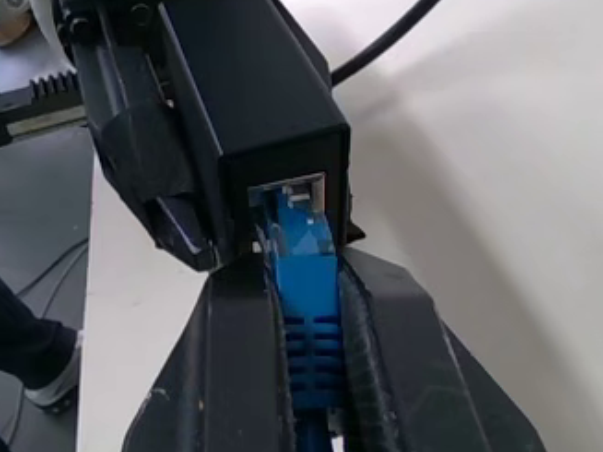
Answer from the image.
How far is point column 550, row 198 to point column 207, row 194, in cm?
about 13.8 cm

Please tell me the depth of point column 96, row 360 as seen from the camera. In cm, please.
about 25.6 cm

Find the depth of point column 168, row 194. In cm, please.
about 11.6 cm

What is the depth value of point column 467, row 299, in cm?
about 21.1 cm

